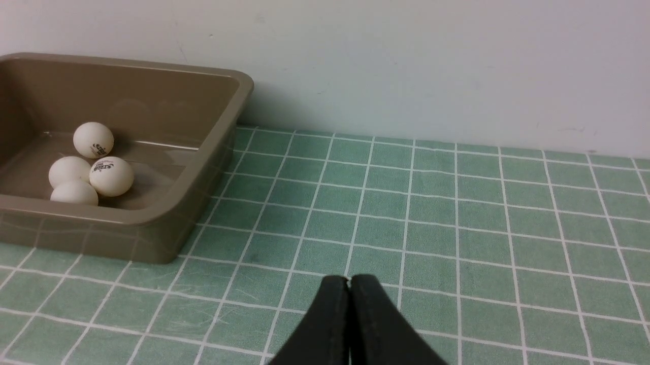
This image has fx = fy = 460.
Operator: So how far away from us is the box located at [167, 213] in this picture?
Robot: approximately 0.334 meters
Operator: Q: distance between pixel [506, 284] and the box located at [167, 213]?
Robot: approximately 0.281 meters
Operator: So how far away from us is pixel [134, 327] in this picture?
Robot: approximately 0.363 meters
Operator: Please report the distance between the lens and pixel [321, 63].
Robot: approximately 0.503 meters
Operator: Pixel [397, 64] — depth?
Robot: approximately 0.491 meters
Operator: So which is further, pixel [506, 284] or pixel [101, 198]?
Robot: pixel [101, 198]
